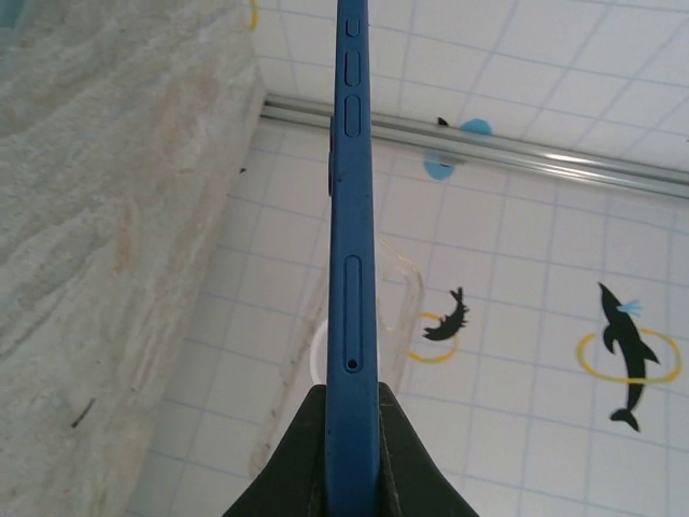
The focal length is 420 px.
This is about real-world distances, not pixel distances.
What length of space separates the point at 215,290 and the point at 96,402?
25.3 centimetres

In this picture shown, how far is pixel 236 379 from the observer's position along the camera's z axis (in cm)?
55.5

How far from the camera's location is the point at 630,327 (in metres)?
0.566

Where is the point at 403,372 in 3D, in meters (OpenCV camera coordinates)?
(0.079, 0.147, 0.556)

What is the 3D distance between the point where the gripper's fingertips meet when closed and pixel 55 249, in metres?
0.257

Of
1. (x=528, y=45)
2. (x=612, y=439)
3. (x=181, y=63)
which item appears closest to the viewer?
(x=181, y=63)

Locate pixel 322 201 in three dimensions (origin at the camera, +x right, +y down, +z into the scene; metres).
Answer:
(-0.031, -0.086, 0.623)

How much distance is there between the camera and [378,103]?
60.9 centimetres

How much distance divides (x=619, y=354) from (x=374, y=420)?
0.616 meters

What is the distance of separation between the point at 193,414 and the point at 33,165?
397mm

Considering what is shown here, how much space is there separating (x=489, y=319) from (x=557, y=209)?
0.197 m

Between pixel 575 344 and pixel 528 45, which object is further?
pixel 575 344

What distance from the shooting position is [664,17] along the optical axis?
396 millimetres

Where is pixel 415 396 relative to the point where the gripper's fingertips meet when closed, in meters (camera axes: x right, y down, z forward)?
(0.092, 0.144, 0.452)

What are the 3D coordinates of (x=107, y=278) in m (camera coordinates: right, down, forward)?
(-0.185, 0.014, 0.328)

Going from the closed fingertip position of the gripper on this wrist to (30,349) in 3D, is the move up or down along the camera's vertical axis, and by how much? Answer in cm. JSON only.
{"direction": "down", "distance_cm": 2.4}

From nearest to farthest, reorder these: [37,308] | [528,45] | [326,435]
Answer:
[326,435] → [37,308] → [528,45]

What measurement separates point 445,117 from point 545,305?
0.298 meters

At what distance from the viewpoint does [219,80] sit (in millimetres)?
442

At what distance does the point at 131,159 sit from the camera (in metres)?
0.327

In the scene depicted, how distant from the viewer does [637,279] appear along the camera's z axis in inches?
22.97

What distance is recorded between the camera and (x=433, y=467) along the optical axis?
0.060 m

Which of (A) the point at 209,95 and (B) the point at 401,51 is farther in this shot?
(B) the point at 401,51

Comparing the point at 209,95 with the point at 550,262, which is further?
the point at 550,262

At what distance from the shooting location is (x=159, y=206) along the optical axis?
38.2cm

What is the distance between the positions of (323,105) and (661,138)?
1.506 feet

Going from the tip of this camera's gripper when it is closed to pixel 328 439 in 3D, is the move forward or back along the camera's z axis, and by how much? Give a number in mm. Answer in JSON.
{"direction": "back", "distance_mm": 28}
